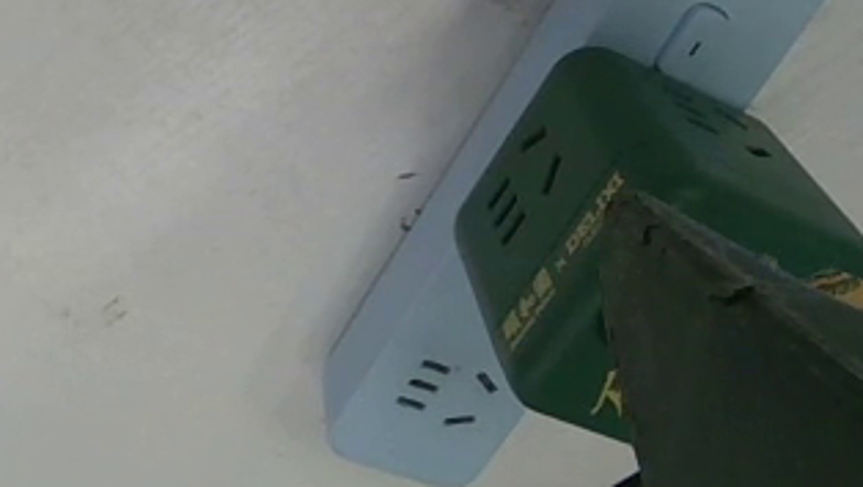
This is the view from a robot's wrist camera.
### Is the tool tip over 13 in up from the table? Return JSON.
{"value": false}

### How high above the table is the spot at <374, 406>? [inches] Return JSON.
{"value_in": 1.1}

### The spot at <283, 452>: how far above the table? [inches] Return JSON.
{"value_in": 0.0}

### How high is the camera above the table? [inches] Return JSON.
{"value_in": 10.4}

